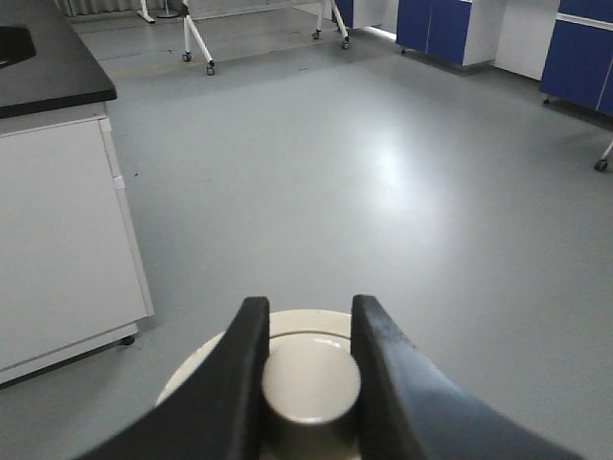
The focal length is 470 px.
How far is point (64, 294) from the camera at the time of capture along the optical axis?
1.23 m

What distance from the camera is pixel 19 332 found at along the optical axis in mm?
1215

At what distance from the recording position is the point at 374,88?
338.2 cm

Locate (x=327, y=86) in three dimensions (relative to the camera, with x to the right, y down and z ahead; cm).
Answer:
(13.3, -92.2, 342.3)

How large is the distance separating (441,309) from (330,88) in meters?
2.22

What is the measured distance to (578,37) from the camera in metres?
2.75

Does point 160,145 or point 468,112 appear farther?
point 468,112

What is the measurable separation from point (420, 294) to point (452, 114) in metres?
1.71

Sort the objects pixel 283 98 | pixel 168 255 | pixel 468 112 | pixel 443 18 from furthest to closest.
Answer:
pixel 443 18 > pixel 283 98 > pixel 468 112 > pixel 168 255

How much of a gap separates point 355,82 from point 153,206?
2.00 meters

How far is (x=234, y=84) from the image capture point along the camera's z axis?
3.47 m

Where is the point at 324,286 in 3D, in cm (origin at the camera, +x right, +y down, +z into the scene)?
(5.3, 24.7, 162.1)

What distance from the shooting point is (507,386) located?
128.7cm

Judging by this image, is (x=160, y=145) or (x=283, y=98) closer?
(x=160, y=145)

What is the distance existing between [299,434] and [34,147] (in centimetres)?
111.0

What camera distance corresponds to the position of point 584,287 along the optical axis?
161.8 centimetres

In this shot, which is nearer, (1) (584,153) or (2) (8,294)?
(2) (8,294)

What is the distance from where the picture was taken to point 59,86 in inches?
41.92

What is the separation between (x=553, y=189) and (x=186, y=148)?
1.83 meters

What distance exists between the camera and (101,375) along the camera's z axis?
4.310 feet

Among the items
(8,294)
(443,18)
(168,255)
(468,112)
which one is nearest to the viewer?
(8,294)

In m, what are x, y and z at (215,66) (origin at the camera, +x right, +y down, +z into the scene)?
(-0.750, -1.195, 3.837)

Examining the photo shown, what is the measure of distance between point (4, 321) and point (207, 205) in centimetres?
98.6
